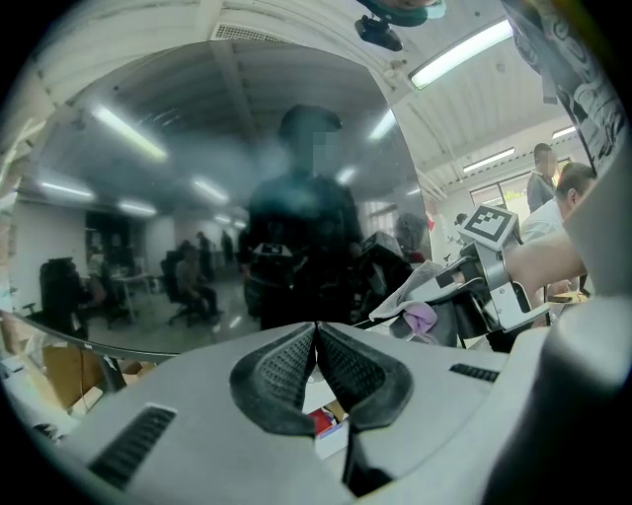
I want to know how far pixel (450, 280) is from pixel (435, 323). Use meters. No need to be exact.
~0.06 meters

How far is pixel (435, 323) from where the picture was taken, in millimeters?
~168 millimeters

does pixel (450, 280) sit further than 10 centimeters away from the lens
Yes

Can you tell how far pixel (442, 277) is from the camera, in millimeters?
~170 millimeters

